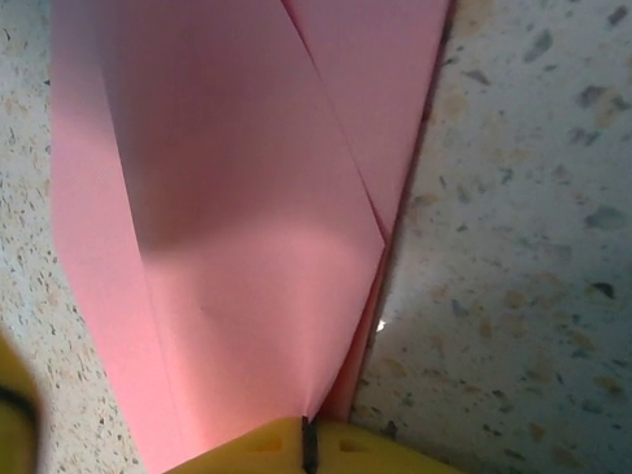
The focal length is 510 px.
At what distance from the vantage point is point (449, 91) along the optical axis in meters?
0.07

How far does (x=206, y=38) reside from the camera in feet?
0.26

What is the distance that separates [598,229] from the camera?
5.8 cm

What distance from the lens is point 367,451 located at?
0.08m

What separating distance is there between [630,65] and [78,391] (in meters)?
0.16

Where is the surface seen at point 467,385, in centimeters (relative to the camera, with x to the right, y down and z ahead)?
(2.2, 2.1, 7.2)

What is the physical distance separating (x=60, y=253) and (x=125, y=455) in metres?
0.06

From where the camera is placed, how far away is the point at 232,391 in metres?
0.10

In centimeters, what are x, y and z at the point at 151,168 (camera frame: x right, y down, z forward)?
(-3.1, -1.3, 9.5)

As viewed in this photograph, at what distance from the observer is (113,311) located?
4.97 inches

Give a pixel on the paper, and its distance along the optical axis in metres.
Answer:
[240, 200], 0.083 metres

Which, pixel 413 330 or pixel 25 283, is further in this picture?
pixel 25 283

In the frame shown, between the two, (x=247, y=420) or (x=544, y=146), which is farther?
(x=247, y=420)

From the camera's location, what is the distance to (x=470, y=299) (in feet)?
0.23

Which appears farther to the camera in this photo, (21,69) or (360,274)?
(21,69)

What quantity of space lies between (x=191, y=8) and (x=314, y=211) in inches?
1.49

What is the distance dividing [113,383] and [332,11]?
114 millimetres

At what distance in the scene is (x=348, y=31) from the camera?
7.1 centimetres
